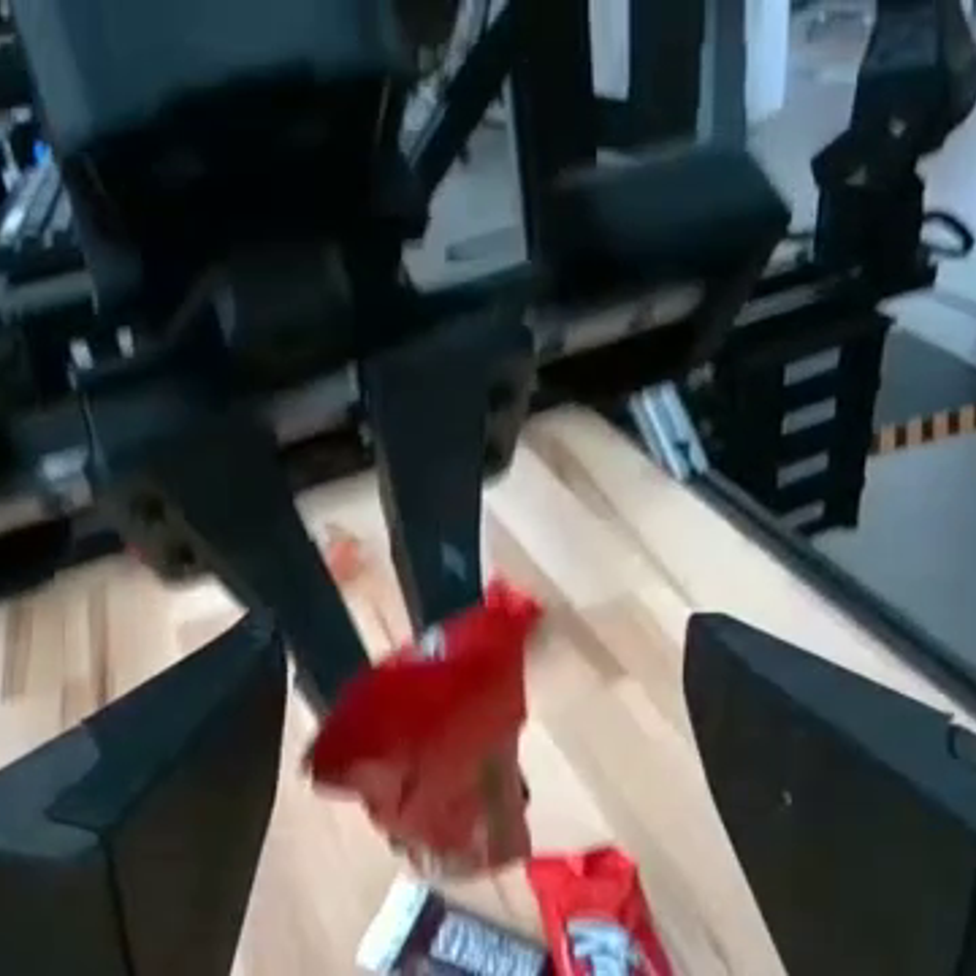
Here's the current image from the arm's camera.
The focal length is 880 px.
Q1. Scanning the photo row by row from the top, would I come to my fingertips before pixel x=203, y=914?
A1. yes

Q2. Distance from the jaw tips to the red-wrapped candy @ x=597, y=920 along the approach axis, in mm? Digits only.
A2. 108

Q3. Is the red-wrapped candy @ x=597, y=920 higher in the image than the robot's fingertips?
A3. no

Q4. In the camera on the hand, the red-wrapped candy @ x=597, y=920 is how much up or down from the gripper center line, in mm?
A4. down 155

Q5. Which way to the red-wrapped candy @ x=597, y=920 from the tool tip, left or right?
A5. right

